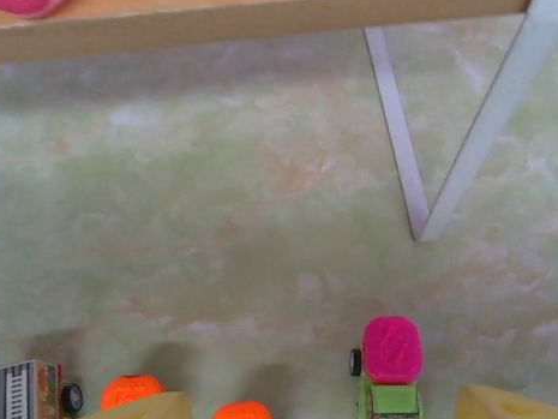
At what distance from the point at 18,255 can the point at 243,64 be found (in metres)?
0.182

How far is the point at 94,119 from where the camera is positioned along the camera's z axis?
1.014ft

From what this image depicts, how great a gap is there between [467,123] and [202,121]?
0.168 m

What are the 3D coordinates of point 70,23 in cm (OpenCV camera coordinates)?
(-4.8, -4.3, 11.4)

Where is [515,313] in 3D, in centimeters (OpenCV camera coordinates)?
(12.4, 5.5, 23.3)

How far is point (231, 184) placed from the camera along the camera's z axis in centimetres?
28.0

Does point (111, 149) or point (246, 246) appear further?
point (111, 149)

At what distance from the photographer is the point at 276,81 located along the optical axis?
0.316 m

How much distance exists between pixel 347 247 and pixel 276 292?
0.046 meters

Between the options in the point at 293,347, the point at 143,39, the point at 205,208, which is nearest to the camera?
the point at 143,39

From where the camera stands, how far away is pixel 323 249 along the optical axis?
0.844ft

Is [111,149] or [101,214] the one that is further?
[111,149]

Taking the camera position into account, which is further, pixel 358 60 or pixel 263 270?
pixel 358 60

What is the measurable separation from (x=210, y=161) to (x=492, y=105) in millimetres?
178

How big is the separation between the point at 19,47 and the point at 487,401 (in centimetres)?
13.0

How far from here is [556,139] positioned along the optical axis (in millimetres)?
282

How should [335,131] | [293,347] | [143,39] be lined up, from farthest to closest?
[335,131], [293,347], [143,39]

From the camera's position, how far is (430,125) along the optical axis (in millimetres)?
292

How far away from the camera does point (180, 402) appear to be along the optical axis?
87 mm

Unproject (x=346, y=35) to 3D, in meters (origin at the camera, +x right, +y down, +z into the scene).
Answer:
(0.048, -0.123, 0.332)

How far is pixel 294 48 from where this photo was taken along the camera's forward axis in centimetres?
32.9

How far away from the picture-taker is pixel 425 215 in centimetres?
25.9

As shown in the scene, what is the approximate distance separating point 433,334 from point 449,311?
15 mm
